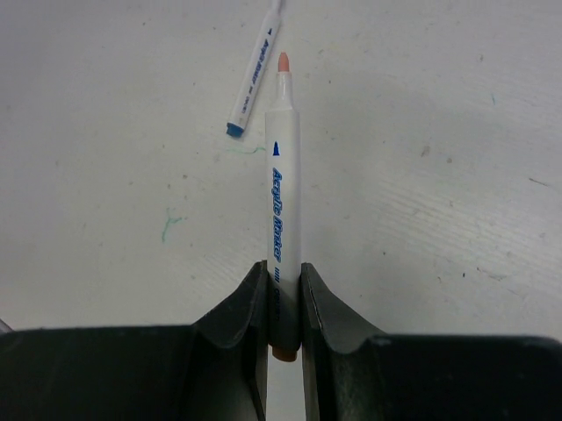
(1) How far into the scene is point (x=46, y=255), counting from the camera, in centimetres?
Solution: 29.6 centimetres, roughly.
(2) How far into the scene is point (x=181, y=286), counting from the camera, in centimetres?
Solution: 25.2 centimetres, roughly.
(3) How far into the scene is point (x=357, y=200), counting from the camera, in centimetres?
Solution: 22.1 centimetres, roughly.
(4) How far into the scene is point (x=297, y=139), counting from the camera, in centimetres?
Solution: 12.7 centimetres, roughly.
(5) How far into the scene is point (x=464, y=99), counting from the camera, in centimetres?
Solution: 20.8 centimetres, roughly.
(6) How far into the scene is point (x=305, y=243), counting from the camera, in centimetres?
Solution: 22.8 centimetres, roughly.
